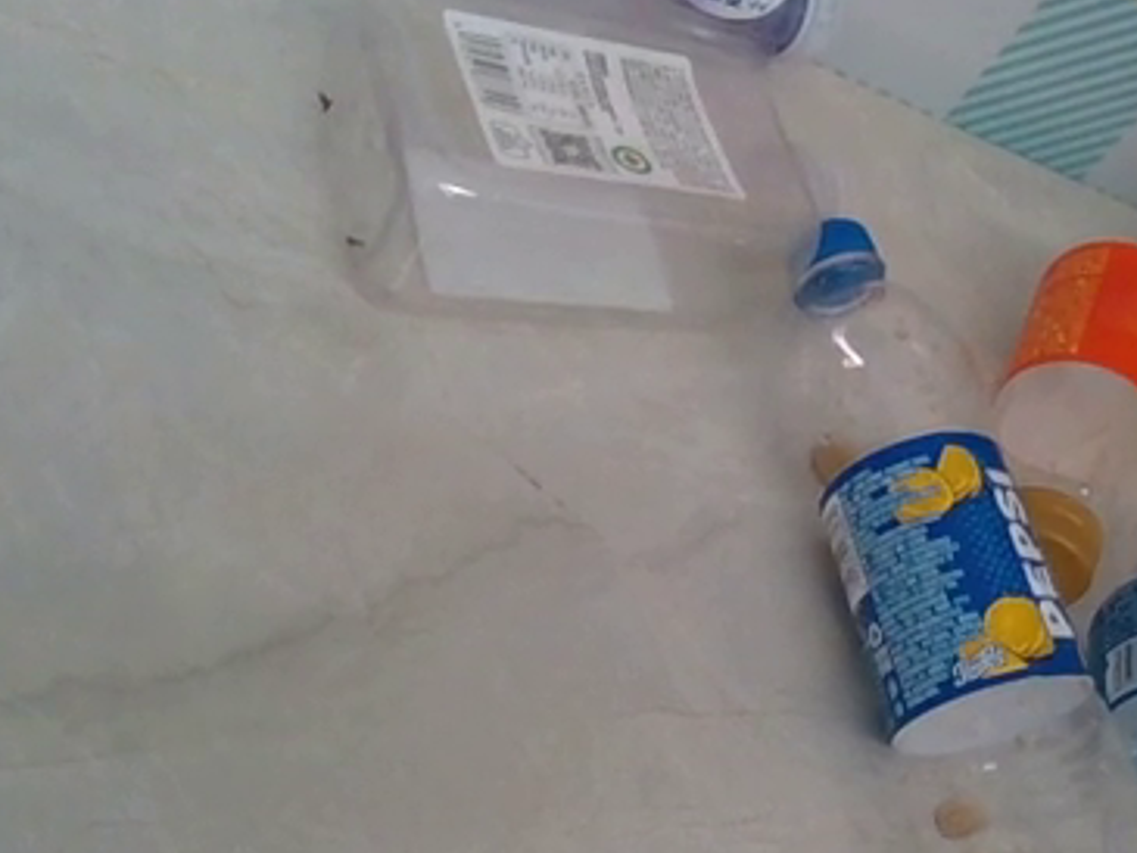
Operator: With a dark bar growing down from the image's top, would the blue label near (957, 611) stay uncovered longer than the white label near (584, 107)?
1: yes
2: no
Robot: 1
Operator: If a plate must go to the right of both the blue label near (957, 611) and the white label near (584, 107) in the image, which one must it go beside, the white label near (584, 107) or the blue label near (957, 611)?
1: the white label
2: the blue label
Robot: 2
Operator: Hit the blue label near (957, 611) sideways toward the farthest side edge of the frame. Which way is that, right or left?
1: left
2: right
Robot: 1
